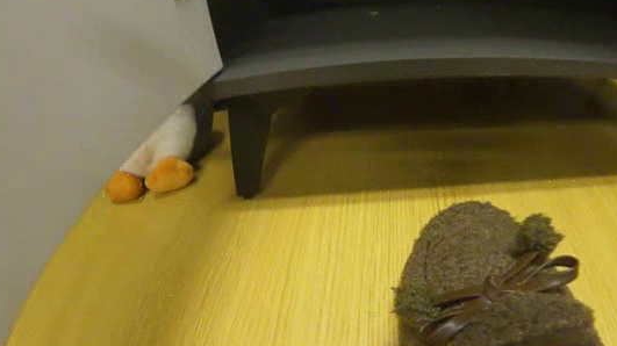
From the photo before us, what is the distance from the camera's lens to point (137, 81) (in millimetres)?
158

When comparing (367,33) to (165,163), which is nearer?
(367,33)

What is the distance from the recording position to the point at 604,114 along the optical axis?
0.299 meters

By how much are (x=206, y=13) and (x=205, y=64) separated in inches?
1.47

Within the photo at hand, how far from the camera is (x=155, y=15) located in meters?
0.161

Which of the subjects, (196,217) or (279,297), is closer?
(279,297)

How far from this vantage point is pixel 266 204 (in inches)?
11.57

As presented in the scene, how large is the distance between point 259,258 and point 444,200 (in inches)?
5.43

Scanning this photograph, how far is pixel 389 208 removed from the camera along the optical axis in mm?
257

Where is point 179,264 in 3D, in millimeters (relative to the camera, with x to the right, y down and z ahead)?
(-100, 73, 260)

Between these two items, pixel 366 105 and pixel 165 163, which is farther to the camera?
pixel 366 105

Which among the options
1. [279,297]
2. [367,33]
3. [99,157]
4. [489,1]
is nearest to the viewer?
[99,157]

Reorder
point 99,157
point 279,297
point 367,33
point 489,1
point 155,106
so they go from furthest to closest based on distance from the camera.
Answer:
point 489,1 > point 367,33 > point 279,297 > point 155,106 > point 99,157

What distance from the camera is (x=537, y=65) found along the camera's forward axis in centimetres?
17.7

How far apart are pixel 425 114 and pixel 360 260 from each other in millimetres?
205

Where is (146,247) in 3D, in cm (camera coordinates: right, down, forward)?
(-13.7, 6.5, 28.3)

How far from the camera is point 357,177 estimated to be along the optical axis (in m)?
0.297

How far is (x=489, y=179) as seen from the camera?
0.257m

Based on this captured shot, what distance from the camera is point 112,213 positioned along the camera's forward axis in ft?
1.110

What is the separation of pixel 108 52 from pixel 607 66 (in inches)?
10.48

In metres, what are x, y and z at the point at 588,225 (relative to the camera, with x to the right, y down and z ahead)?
(0.183, 0.038, 0.192)

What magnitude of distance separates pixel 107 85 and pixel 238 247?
6.41 inches

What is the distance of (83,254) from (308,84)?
271mm
